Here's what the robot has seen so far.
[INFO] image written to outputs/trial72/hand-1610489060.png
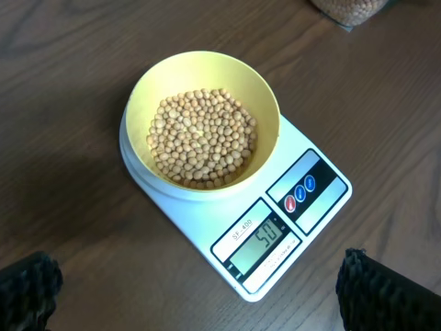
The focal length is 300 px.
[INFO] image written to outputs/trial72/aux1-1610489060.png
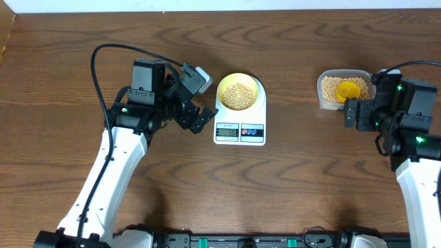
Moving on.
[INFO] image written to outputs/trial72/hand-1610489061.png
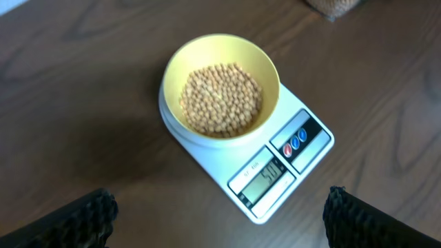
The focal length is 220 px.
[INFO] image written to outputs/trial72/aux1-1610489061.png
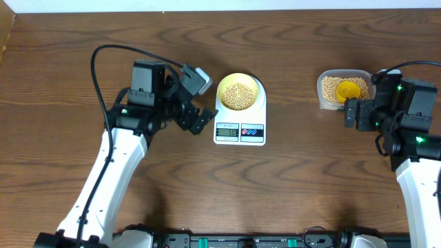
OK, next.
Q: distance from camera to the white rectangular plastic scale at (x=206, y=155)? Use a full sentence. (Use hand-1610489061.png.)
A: The depth of the white rectangular plastic scale at (x=206, y=155) is 27.0 centimetres.
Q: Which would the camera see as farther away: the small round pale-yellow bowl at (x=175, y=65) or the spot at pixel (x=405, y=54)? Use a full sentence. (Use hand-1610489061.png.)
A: Comparing the spot at pixel (x=405, y=54) and the small round pale-yellow bowl at (x=175, y=65), the more distant object is the spot at pixel (x=405, y=54).
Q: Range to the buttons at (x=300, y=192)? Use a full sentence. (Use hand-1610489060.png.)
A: Relative to the camera, the buttons at (x=300, y=192) sit at a depth of 29.2 centimetres.
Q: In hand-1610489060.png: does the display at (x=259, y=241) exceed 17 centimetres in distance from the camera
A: Yes
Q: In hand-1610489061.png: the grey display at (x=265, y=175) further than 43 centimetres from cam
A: No
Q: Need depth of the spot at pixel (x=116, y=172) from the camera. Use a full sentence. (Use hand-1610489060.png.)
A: From the lens, the spot at pixel (x=116, y=172) is about 29.4 centimetres away.
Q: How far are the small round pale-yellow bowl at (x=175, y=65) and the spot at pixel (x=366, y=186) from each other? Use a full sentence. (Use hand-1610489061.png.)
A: The segment joining the small round pale-yellow bowl at (x=175, y=65) and the spot at pixel (x=366, y=186) has a length of 28.4 centimetres.
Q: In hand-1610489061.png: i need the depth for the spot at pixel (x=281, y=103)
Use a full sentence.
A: Along the camera's viewing axis, the spot at pixel (x=281, y=103) is 29.9 centimetres out.
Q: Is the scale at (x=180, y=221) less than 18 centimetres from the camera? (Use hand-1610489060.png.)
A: No
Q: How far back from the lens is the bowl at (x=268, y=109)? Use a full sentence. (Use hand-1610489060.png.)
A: The z-distance from the camera to the bowl at (x=268, y=109) is 25.6 centimetres.
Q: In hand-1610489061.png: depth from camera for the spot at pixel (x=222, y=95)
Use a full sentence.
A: The range from the camera to the spot at pixel (x=222, y=95) is 27.3 centimetres.
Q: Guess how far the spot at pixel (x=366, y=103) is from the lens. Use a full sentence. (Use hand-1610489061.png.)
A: Seen from the camera, the spot at pixel (x=366, y=103) lies at a depth of 33.0 centimetres.
